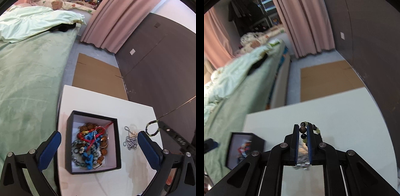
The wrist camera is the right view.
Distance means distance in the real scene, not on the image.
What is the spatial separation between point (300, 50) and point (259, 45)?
774 mm

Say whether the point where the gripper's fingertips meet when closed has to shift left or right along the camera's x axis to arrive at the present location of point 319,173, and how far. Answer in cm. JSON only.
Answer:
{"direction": "right", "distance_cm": 3.6}

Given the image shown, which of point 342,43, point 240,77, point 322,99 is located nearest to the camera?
point 322,99

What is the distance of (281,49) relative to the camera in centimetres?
109.3

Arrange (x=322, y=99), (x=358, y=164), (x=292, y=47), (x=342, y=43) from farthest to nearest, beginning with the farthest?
1. (x=292, y=47)
2. (x=342, y=43)
3. (x=322, y=99)
4. (x=358, y=164)

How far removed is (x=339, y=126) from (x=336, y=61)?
48.74 inches

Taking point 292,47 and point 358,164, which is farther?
point 292,47

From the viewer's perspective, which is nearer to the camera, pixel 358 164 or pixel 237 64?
pixel 358 164

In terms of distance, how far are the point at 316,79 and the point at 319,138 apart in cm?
102.7

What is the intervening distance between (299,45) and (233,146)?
5.046 feet

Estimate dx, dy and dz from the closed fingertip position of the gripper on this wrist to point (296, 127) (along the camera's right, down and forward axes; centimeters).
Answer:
(-0.8, -1.0, -2.0)

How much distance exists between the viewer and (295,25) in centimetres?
109.1

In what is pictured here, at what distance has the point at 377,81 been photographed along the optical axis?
1.855 feet

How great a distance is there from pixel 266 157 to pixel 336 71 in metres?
1.16

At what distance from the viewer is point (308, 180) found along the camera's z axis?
14.1 centimetres

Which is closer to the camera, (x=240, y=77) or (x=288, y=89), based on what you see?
(x=240, y=77)

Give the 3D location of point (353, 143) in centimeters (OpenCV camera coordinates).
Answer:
(11.6, 9.9, 16.8)

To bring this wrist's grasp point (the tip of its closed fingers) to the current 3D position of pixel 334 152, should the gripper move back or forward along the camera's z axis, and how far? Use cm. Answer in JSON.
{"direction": "back", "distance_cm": 6.6}

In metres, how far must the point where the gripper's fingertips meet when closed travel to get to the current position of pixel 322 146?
0.06

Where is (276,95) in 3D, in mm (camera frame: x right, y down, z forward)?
(-192, -22, 682)

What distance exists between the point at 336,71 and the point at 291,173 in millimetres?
1114

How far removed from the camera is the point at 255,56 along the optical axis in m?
0.66

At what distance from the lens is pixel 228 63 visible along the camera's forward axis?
1.21 m

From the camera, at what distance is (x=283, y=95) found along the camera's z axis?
84.2cm

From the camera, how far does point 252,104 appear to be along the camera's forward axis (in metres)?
0.40

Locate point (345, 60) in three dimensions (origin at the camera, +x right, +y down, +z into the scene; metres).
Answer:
(0.629, -0.552, 1.173)

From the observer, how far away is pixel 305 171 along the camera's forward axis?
0.520 ft
